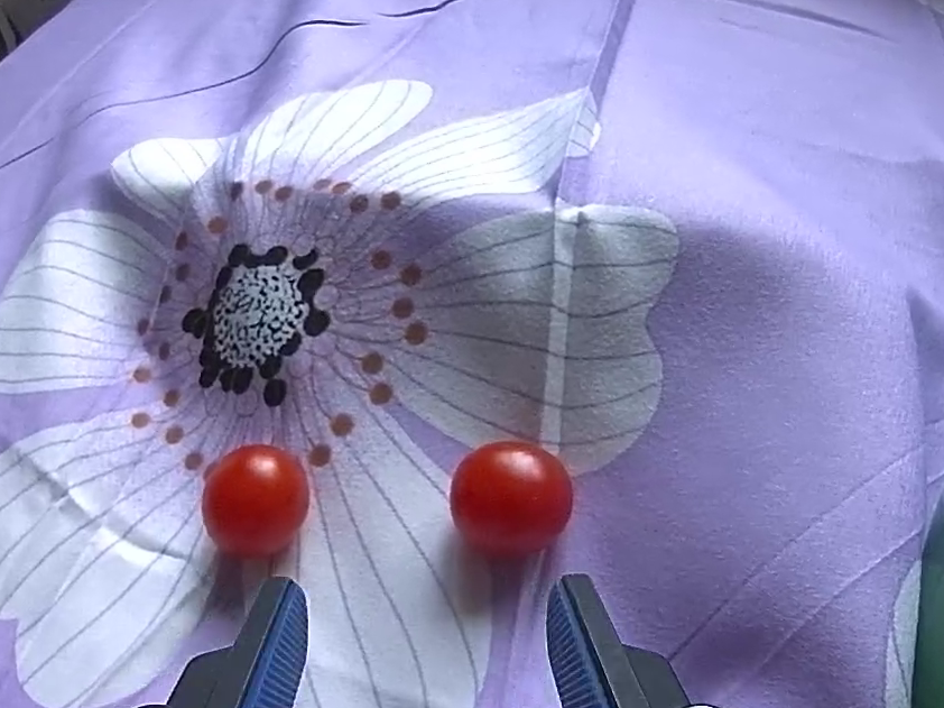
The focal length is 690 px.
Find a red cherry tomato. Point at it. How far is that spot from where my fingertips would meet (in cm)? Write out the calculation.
Where the fingertips would meet: at (437, 606), depth ~ 12.9 cm
Red cherry tomato: at (258, 494), depth ~ 16.5 cm
Forward = object depth - fingertip depth = 16.5 - 12.9 = 3.6 cm
Right of the fingertips ~ -4.4 cm
Down from the fingertips ~ -1.7 cm
Distance = sqrt(forward**2 + right**2 + down**2) = sqrt(3.6**2 + (-4.4)**2 + (-1.7)**2) = 5.9 cm
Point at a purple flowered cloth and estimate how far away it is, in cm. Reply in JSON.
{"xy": [701, 214], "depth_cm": 17.1}
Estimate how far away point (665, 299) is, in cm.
16.8
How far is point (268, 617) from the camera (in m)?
0.106
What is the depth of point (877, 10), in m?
0.265
